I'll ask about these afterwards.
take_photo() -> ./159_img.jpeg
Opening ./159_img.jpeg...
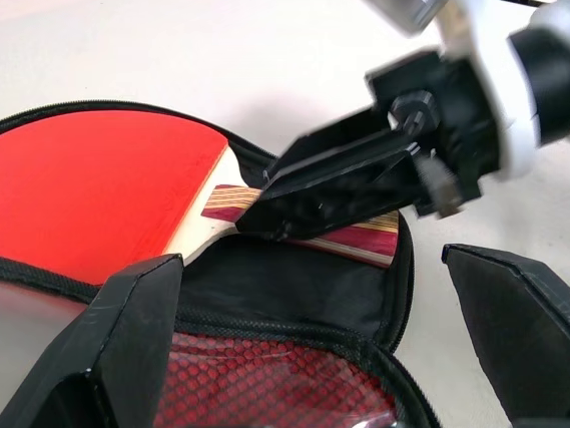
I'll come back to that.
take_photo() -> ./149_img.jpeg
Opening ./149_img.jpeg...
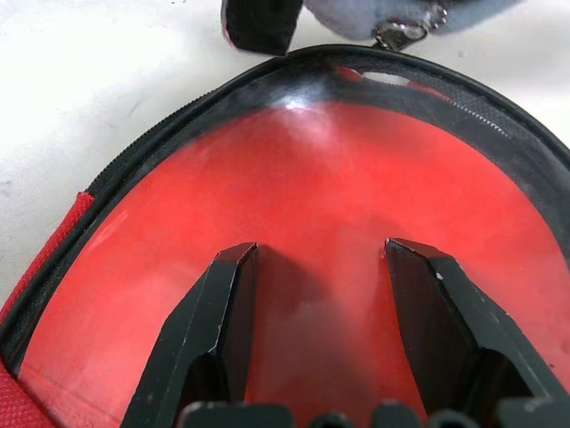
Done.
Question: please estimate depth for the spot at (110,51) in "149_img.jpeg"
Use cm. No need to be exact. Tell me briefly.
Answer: Roughly 15 cm.

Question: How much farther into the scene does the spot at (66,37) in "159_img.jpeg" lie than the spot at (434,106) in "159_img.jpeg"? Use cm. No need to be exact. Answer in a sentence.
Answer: Depth difference is 24 cm.

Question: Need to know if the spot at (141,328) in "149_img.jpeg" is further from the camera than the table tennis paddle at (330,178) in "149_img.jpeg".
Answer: No.

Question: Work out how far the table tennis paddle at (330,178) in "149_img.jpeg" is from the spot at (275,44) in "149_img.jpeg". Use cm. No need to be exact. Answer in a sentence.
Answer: That's roughly 5 cm.

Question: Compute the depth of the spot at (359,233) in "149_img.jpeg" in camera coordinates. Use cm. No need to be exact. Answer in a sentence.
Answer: I'd say 11 cm.

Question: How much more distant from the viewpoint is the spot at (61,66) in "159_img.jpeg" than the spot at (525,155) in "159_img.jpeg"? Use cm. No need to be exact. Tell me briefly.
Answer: By about 20 cm.

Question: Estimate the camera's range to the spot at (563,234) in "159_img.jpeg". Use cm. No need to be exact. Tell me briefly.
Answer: Approximately 24 cm.

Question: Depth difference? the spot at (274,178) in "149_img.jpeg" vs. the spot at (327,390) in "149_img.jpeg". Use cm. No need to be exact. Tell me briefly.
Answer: Close to 3 cm.

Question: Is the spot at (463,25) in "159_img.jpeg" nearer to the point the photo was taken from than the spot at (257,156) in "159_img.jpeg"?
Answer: Yes.

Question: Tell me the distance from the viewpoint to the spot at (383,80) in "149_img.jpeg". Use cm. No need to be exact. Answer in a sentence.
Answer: I'd estimate 13 cm.

